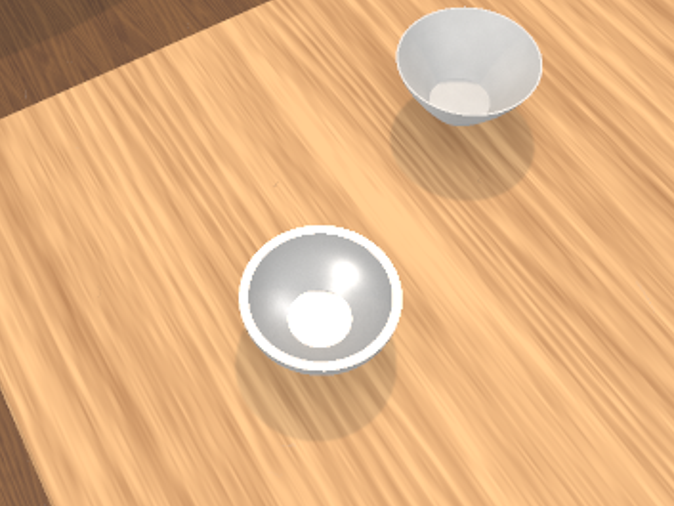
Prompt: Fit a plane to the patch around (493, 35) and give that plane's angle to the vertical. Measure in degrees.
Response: 29 deg

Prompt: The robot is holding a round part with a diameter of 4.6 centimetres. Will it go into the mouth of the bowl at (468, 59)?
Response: Yes

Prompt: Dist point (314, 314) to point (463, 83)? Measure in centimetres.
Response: 19.4 centimetres

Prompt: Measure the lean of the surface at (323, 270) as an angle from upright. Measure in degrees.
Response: 51 deg

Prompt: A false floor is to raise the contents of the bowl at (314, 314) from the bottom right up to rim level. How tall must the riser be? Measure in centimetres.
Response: 2.8 centimetres

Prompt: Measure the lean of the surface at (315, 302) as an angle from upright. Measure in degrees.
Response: 90 deg

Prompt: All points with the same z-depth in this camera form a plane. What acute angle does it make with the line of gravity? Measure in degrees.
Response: 60 deg

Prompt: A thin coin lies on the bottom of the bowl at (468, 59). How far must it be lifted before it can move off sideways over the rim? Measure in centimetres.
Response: 3.9 centimetres

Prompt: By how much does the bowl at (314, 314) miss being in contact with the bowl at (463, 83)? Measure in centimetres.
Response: 9.3 centimetres

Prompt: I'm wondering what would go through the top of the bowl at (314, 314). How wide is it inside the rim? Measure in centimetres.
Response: 7.6 centimetres

